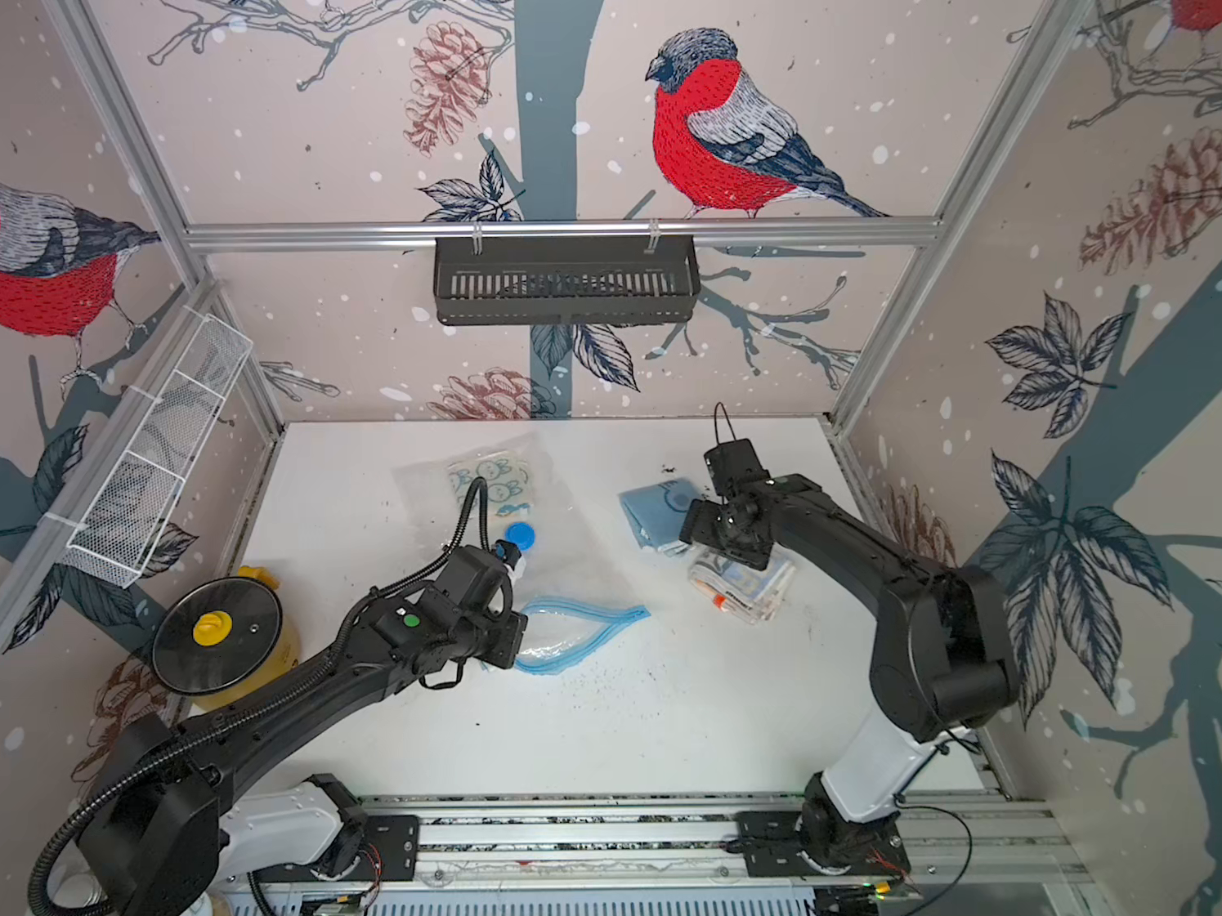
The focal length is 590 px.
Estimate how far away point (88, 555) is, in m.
0.658
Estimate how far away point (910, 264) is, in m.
0.992
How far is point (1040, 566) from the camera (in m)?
0.755
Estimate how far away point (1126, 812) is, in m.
0.666
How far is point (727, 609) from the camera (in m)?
0.955
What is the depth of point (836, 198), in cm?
93.2
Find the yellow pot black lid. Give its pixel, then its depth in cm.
(217, 632), 79.0 cm
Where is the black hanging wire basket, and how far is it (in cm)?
(478, 280), 95.4 cm
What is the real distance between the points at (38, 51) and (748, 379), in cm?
118.8
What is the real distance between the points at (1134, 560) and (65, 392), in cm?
123.8
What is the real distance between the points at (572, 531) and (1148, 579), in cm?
71.4
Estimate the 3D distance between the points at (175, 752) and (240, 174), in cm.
82.2
